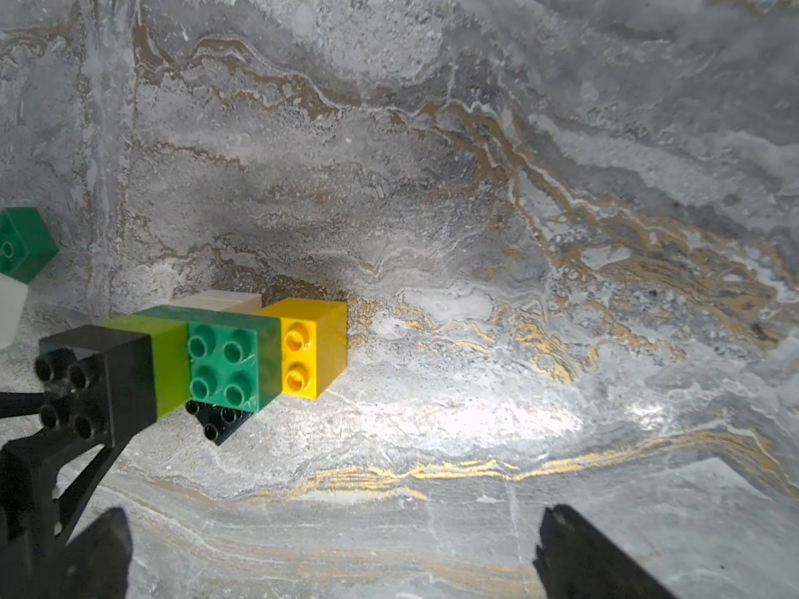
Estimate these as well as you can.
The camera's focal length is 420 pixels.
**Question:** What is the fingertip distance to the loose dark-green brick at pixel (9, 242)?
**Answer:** 26.6 centimetres

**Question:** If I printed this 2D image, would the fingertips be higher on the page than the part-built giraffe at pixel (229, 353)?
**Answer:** No

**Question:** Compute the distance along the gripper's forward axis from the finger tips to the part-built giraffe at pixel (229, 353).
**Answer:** 7.2 centimetres

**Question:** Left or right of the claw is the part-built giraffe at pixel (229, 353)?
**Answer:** Left

